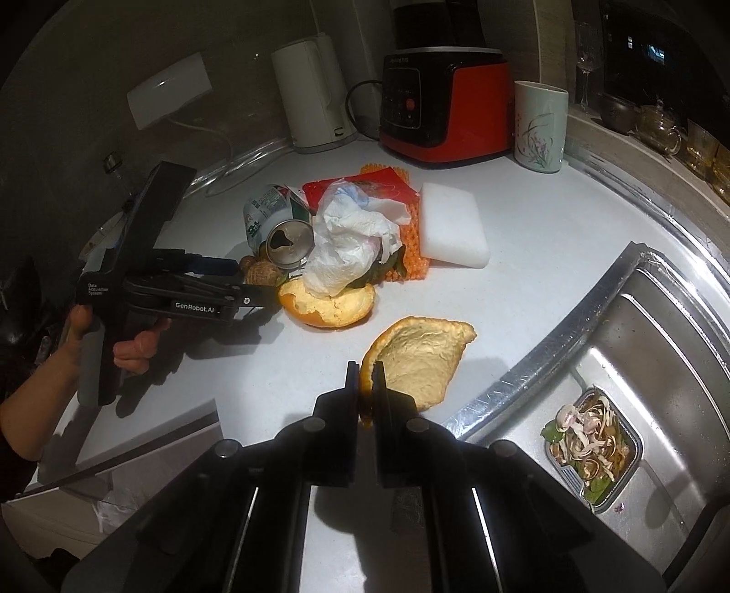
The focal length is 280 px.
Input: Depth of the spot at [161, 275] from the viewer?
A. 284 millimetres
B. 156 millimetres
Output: B
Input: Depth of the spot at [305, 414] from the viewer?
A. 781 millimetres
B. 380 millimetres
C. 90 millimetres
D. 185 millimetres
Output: D
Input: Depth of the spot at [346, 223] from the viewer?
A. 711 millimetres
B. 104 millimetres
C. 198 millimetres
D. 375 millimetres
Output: C
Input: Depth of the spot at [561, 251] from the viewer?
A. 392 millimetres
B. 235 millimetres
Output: B
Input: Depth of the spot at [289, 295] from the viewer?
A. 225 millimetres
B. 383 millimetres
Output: A
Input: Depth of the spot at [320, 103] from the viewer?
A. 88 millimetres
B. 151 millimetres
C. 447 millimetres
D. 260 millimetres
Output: C
